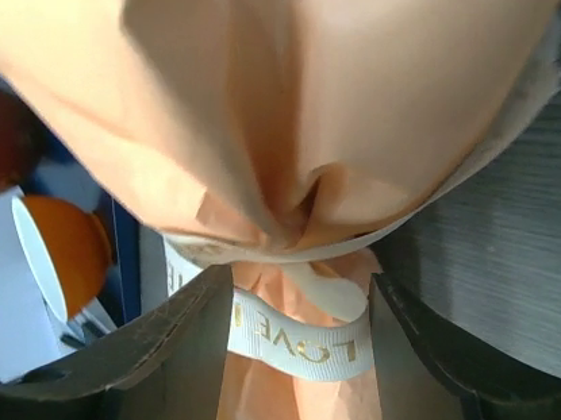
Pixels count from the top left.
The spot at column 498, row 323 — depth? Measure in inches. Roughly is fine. 7 inches
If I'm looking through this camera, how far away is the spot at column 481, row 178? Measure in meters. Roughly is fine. 0.17 meters
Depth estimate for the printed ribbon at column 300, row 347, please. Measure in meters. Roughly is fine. 0.15 meters
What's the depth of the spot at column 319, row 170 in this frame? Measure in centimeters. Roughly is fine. 11 centimeters
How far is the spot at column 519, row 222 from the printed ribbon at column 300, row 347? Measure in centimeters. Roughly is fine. 8 centimeters
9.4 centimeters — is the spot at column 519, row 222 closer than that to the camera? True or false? False
